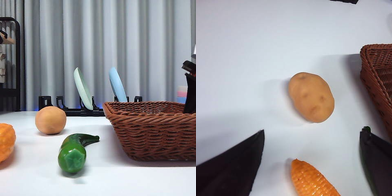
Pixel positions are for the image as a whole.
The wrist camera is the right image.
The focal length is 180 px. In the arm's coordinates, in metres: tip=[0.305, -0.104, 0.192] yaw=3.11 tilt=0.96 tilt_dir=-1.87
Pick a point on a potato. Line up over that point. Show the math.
Potato: at (311, 97)
Where the gripper would land: (270, 176)
Gap right in the image ~ 0.041 m
Gap up in the image ~ 0.107 m
Image right, in the arm's axes = (cos(yaw), sin(yaw)) = (cos(3.11), sin(3.11)) = (-1.000, 0.032)
Image up, in the arm's axes = (-sin(yaw), cos(yaw)) = (-0.032, -1.000)
Move = gap right * image right + gap up * image up = 0.041 * (-1.000, 0.032) + 0.107 * (-0.032, -1.000) = (-0.044, -0.106) m
Goal = tip + move = (0.305, -0.104) + (-0.044, -0.106) = (0.261, -0.210) m
Distance to move = sqrt((-0.044)**2 + (-0.106)**2) = 0.115 m
Lined up already (within 0.02 m)? 0.115 >= 0.02, so no
